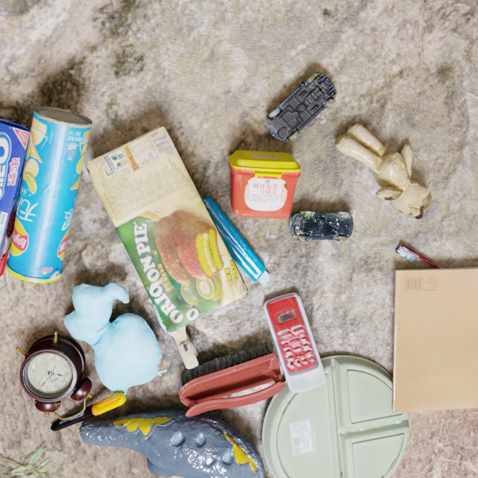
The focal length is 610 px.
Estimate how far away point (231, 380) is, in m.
0.811
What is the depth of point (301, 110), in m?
0.795
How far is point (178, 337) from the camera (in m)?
0.828
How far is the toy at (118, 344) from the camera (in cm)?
82.9
